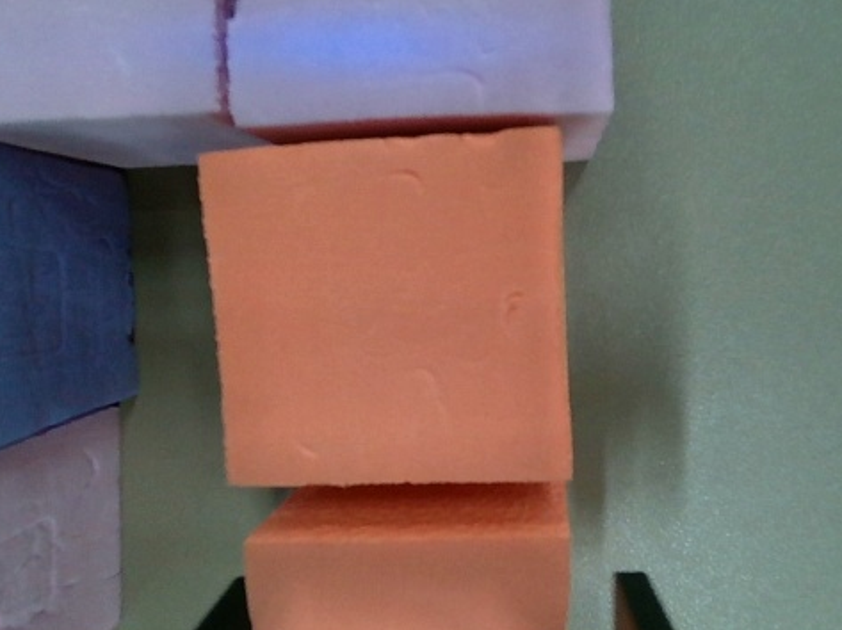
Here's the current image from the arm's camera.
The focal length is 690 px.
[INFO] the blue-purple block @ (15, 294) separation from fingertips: 111mm
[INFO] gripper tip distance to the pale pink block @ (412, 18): 124mm
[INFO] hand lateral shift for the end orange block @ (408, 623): 4mm to the left
